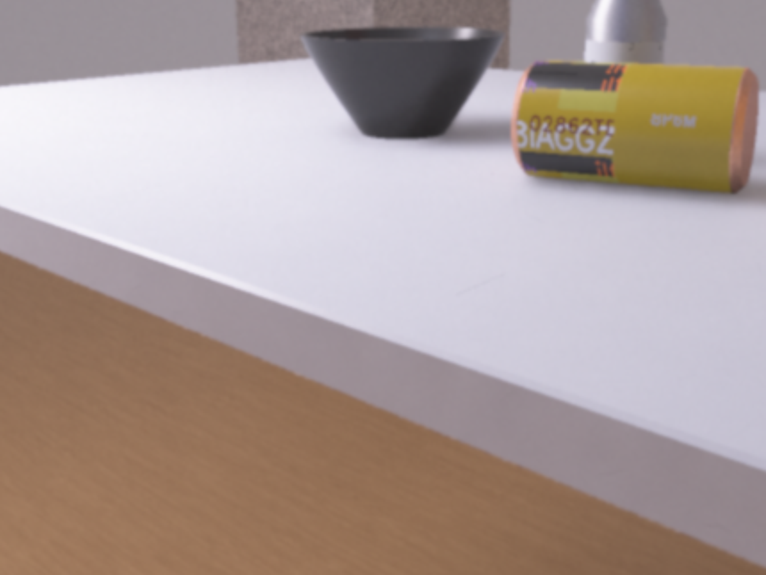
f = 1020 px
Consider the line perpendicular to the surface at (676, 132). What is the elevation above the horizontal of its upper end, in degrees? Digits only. 4
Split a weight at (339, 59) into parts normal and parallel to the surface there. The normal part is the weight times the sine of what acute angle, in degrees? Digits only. 27
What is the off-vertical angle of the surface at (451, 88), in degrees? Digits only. 32
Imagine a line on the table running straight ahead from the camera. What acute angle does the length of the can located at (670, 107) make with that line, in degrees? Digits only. 63
